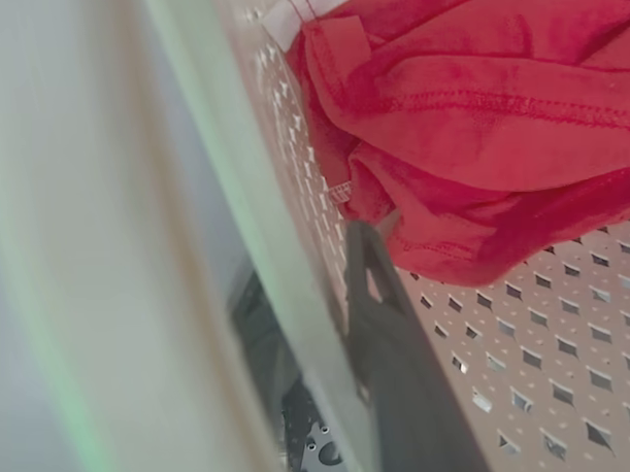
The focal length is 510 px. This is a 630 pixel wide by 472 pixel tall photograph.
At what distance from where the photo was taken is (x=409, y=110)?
0.179 metres

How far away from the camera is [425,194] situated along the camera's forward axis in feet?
0.620

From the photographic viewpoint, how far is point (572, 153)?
170mm

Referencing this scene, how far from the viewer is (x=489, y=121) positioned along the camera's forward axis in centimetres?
17.1

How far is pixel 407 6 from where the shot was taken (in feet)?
0.677

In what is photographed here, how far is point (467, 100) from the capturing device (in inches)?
6.78

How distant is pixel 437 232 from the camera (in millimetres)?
191

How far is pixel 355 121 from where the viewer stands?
187 millimetres

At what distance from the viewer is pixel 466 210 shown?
0.621 feet
